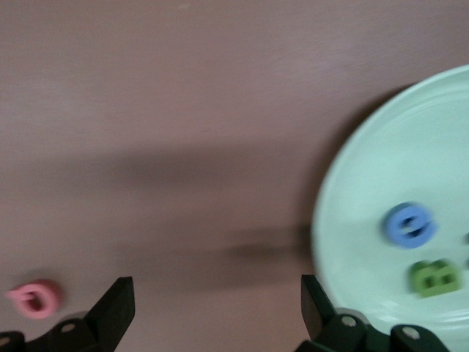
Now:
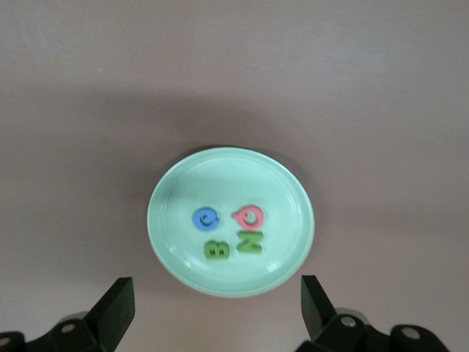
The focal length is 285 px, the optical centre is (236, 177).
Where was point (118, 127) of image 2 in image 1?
[230, 98]
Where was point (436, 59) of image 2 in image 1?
out of view
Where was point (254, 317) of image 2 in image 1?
out of view
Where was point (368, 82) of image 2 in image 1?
out of view
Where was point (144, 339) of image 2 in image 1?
out of view
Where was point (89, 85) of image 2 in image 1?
[173, 36]
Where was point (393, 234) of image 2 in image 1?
out of view
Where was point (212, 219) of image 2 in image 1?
[421, 223]
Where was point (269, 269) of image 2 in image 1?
out of view
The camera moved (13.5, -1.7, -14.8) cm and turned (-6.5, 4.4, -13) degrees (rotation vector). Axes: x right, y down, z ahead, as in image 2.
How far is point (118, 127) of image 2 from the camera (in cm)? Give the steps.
Same point in image 1: (230, 98)
Lens distortion: small
Corrected for the turn = (230, 98) rotated by (6.5, -4.4, 13) degrees = (230, 60)
Parallax in x = 230 - 118 = 112 px
Pixels from centre = 230 - 236 = -6 px
Depth = (focal length * move right - pixels from centre * move ahead) / parallax = (285 * 13.5 - (-6) * (-14.8)) / 112 = (3847.5 - 88.8) / 112 = 3758.7 / 112 = 33.6 cm
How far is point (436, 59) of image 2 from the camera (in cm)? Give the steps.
Same point in image 1: out of view, so can't triangulate
Depth: about 29.2 cm
